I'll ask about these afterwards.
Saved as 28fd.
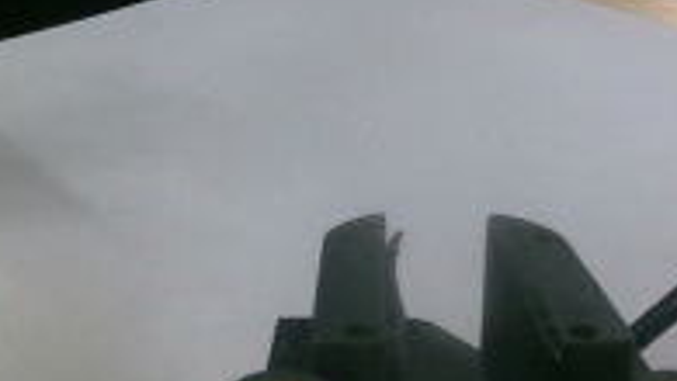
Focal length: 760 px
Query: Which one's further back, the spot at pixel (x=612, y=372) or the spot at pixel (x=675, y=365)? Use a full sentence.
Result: Between the spot at pixel (x=675, y=365) and the spot at pixel (x=612, y=372), the one that lies farther from the camera is the spot at pixel (x=675, y=365).
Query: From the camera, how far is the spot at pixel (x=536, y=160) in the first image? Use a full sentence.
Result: From the lens, the spot at pixel (x=536, y=160) in the first image is about 32.9 cm away.
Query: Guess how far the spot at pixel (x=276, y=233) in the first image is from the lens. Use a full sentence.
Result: Measured from the camera, the spot at pixel (x=276, y=233) in the first image is 30.0 cm away.
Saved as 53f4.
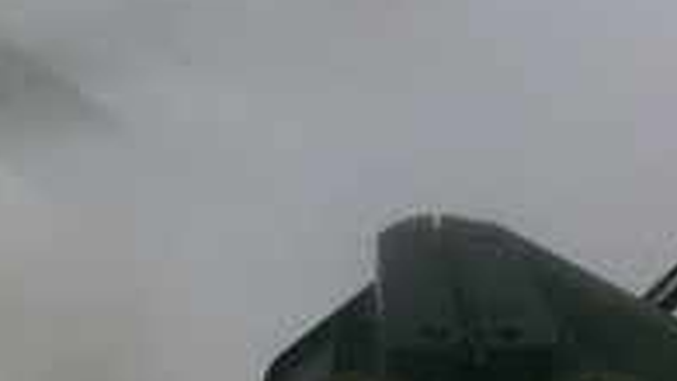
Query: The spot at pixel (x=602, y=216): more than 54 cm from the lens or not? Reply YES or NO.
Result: NO.
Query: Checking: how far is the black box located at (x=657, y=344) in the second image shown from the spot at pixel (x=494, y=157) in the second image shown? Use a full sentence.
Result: distance from the black box located at (x=657, y=344) in the second image shown to the spot at pixel (x=494, y=157) in the second image shown is roughly 14.6 cm
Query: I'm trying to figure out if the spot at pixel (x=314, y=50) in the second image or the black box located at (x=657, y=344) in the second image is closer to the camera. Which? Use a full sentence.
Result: Looking at the spot at pixel (x=314, y=50) in the second image and the black box located at (x=657, y=344) in the second image, what sits nearer the lens is the black box located at (x=657, y=344) in the second image.
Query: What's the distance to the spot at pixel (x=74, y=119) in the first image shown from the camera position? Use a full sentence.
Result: The distance from the camera to the spot at pixel (x=74, y=119) in the first image shown is 39.7 cm.
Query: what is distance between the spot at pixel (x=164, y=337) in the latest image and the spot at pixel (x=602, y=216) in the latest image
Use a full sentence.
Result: Taking depth into account, the spot at pixel (x=164, y=337) in the latest image and the spot at pixel (x=602, y=216) in the latest image are 13.5 cm apart.
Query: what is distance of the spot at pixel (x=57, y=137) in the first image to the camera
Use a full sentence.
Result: Relative to the camera, the spot at pixel (x=57, y=137) in the first image sits at a depth of 38.1 cm.
